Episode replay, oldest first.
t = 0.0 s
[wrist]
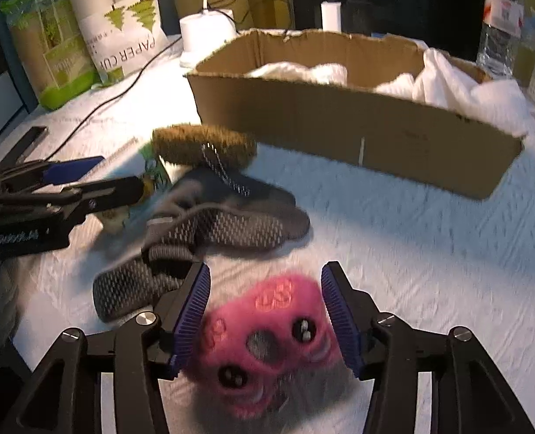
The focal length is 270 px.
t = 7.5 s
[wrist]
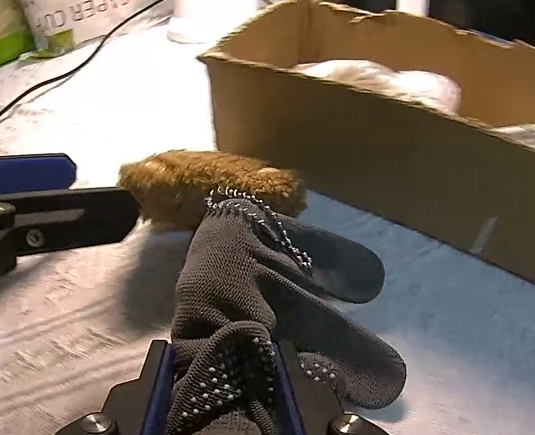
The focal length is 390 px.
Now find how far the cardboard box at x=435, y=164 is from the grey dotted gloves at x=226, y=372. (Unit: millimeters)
approximately 109 mm
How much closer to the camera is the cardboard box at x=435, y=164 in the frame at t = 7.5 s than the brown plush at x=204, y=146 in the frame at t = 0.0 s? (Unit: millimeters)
27 mm
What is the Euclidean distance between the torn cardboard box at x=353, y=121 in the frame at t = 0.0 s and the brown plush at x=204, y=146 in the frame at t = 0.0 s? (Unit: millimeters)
approximately 99 mm
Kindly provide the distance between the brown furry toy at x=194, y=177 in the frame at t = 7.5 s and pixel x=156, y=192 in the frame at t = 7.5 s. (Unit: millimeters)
approximately 15 mm
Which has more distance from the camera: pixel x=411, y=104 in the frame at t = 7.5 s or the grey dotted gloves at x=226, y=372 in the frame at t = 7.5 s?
pixel x=411, y=104 in the frame at t = 7.5 s
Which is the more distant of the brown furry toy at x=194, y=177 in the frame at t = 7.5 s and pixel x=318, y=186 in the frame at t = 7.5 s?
pixel x=318, y=186 in the frame at t = 7.5 s
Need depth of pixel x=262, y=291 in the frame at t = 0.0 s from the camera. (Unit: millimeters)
approximately 119 mm
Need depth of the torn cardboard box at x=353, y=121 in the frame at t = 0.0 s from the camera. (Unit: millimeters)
approximately 160 mm
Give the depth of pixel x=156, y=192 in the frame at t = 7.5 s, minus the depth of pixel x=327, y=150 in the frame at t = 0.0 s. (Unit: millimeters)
-56 mm
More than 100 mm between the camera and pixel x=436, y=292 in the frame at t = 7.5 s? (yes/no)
yes
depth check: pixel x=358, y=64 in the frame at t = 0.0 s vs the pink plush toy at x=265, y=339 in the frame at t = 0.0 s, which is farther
pixel x=358, y=64 in the frame at t = 0.0 s
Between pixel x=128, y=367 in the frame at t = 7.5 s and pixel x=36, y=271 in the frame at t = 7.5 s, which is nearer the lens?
pixel x=128, y=367 in the frame at t = 7.5 s
